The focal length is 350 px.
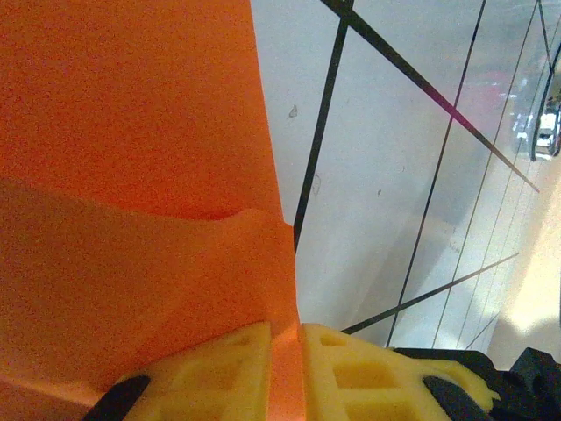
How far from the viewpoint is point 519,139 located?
0.301m

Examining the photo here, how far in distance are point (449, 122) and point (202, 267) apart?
14.2 centimetres

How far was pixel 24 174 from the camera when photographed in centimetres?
4.7

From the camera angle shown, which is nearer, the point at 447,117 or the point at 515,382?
the point at 515,382

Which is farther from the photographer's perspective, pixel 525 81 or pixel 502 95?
pixel 525 81

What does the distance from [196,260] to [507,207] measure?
370 millimetres

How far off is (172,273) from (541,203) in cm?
69.2

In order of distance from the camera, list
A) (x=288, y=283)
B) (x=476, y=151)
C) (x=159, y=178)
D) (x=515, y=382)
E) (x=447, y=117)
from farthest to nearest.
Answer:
(x=476, y=151) → (x=447, y=117) → (x=515, y=382) → (x=288, y=283) → (x=159, y=178)

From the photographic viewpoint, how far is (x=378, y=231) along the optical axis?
13.5cm

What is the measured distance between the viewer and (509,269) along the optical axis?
1.658ft

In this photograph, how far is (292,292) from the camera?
0.312 ft

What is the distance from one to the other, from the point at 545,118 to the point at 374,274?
1.060 ft

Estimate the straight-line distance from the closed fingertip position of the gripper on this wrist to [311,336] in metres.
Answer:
0.015

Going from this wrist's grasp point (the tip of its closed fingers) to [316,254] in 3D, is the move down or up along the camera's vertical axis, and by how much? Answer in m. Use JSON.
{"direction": "up", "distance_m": 0.021}

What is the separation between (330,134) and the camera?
9.6 cm

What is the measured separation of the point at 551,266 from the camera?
58.1 cm

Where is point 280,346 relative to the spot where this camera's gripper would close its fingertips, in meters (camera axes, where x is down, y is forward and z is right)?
(0.003, 0.004, -0.001)

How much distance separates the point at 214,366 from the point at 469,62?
17.2 cm

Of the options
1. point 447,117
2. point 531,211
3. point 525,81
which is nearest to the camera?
point 447,117

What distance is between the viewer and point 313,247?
0.342 feet

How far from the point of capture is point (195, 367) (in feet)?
0.228

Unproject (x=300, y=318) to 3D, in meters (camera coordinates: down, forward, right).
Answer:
(0.033, 0.109, 0.007)

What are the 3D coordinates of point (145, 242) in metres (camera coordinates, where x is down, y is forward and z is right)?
(0.005, 0.062, -0.024)

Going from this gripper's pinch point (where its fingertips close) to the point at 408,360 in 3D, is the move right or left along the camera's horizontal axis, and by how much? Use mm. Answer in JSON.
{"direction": "right", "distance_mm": 25}

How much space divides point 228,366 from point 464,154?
0.179 meters

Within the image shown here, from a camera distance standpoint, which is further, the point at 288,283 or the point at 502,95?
the point at 502,95

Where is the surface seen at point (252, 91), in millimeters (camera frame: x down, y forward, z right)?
(-25, 70, -5)
